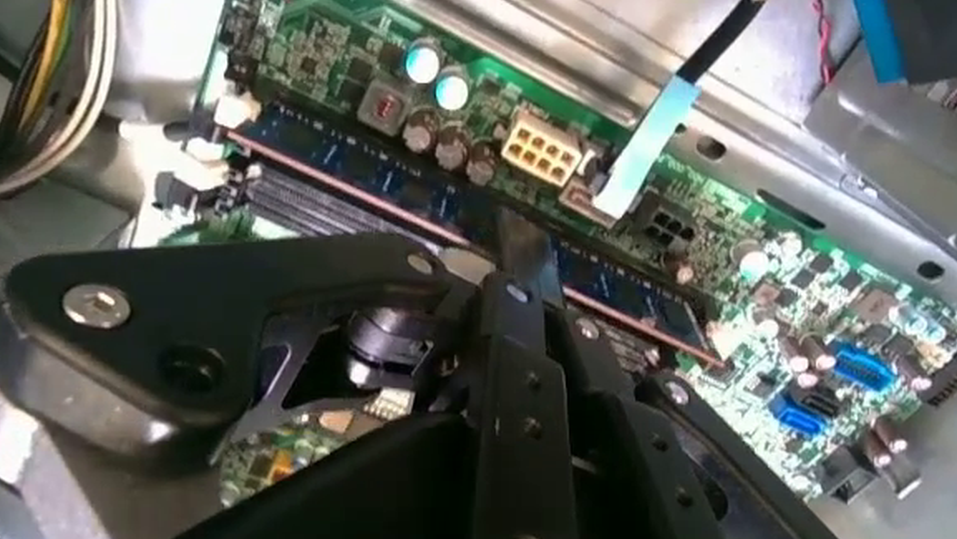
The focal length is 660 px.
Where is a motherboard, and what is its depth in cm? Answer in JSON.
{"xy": [359, 115], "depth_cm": 16.4}
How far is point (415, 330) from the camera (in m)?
0.11
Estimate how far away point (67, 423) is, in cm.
6.5
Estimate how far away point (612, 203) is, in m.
0.16
